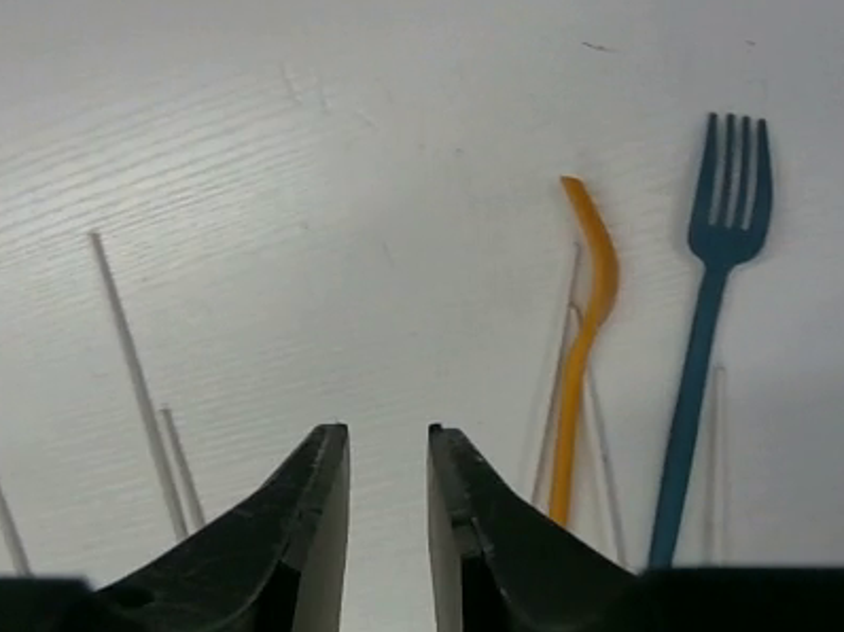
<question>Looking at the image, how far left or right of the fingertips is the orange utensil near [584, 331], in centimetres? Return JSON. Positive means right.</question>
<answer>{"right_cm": 6.3}</answer>
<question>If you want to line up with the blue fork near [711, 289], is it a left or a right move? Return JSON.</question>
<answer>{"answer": "right"}</answer>
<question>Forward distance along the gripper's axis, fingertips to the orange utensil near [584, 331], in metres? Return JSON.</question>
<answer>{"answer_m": 0.094}</answer>
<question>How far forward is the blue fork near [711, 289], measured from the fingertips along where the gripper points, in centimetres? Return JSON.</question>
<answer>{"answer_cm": 10.0}</answer>
